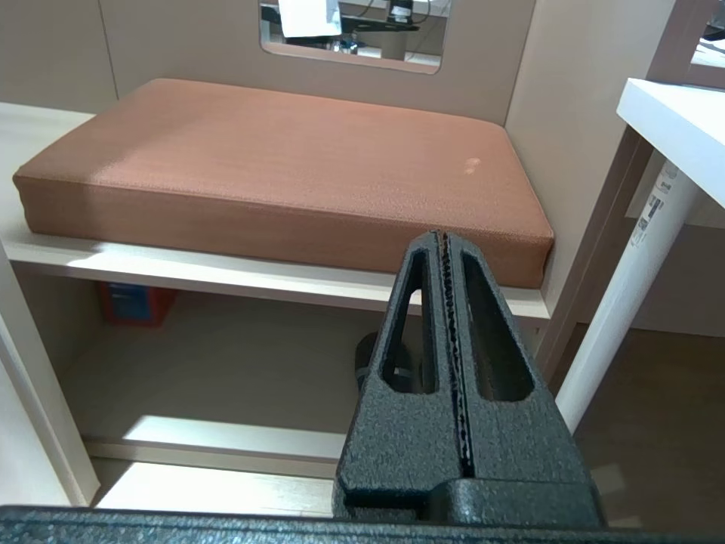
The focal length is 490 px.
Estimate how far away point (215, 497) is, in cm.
80.1
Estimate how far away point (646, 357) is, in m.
1.197
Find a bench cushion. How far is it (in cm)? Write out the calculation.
Position in the image: (271, 158)
Edges: (44, 149), (541, 206)
Size in the image = sqrt((541 - 44)^2 + (206 - 149)^2) = 500 px
Actual size: about 67.8 cm
Distance from the camera = focal length * actual size / size in the image = 490 * 67.8 / 500 = 66.4 cm
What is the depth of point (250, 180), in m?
0.638
